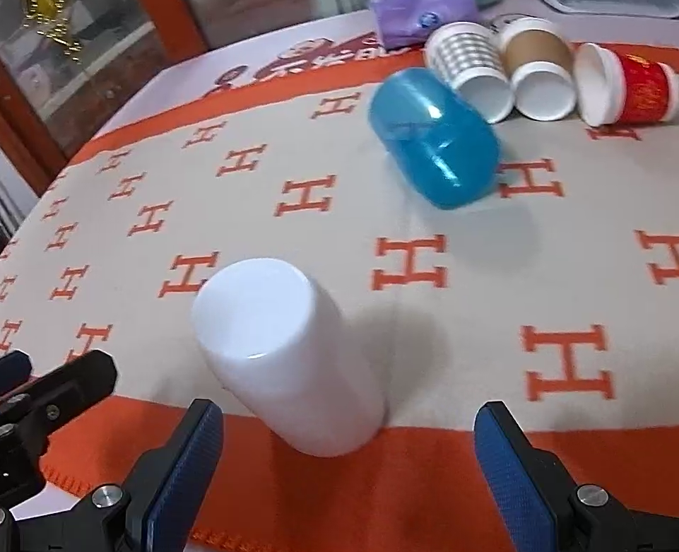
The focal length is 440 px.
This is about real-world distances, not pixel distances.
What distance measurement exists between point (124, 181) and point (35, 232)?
181 millimetres

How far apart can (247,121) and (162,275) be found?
0.24 meters

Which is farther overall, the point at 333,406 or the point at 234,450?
the point at 234,450

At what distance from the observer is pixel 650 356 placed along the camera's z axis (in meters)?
0.18

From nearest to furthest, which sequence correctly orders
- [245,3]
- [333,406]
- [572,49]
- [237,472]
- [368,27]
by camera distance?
[333,406], [237,472], [572,49], [368,27], [245,3]

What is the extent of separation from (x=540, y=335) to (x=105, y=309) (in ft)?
1.12

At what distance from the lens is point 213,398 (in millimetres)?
249

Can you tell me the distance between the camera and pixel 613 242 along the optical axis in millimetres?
234

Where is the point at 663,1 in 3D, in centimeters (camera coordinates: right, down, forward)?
(49.2, -43.6, 42.4)

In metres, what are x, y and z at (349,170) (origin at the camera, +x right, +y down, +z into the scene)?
(0.008, -0.088, 0.357)

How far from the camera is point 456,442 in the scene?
0.19m

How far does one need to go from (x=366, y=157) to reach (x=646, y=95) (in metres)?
0.25

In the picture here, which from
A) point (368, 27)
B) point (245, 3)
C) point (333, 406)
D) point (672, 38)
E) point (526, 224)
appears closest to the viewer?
point (333, 406)

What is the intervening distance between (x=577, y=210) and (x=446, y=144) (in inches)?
3.93

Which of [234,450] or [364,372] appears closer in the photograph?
[364,372]

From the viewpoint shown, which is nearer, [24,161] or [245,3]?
[245,3]

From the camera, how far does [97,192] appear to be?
0.52 m

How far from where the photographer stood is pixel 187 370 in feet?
0.89

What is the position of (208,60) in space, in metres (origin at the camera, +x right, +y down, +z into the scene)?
(-0.265, -0.437, 0.771)

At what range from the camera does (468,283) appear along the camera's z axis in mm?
249

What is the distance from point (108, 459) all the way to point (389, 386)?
0.19 m

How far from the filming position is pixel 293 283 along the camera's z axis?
0.16m

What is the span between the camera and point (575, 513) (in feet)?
0.22
